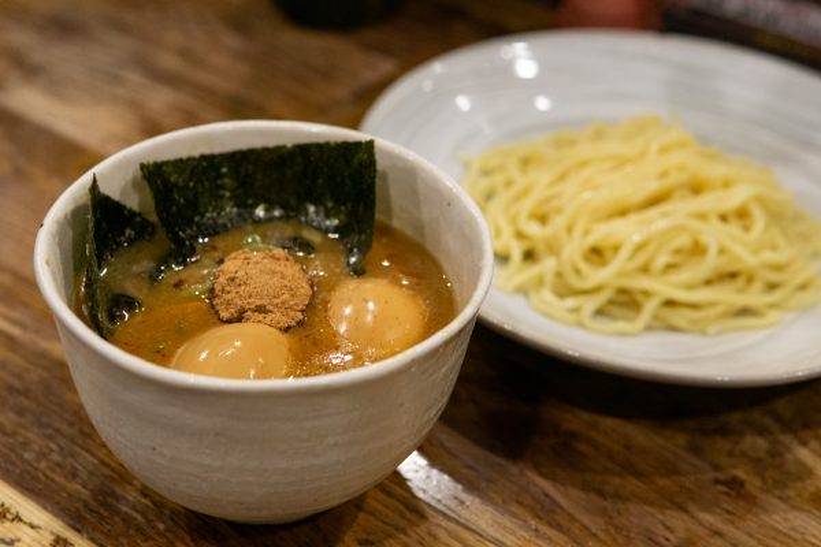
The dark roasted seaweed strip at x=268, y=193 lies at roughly 51.6 centimeters from the camera.
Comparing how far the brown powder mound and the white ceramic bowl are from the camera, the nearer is the white ceramic bowl.
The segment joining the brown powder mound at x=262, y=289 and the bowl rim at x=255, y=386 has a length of 7.7 centimeters.
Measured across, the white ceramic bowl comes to 12.6 centimeters.
